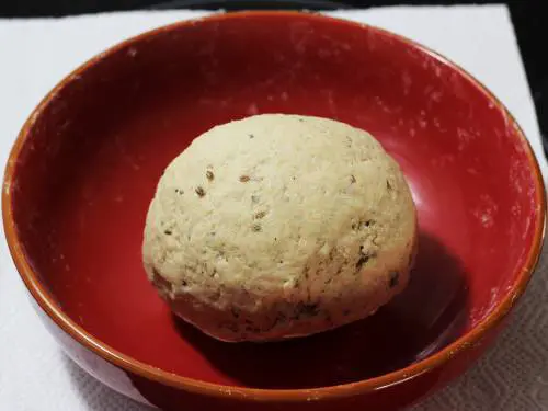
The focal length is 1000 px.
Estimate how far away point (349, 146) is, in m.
0.384
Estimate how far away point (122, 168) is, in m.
0.455
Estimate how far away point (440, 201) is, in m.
0.446
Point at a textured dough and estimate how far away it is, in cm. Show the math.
Location: (278, 228)
Edges: (143, 250), (414, 208)
Apparent span = sqrt((414 - 143)**2 + (250 - 208)**2) = 274 px
Physical span ~ 10.0 cm
Distance = focal length * physical span / apparent span = 1000 * 10.0 / 274 = 36.5 cm
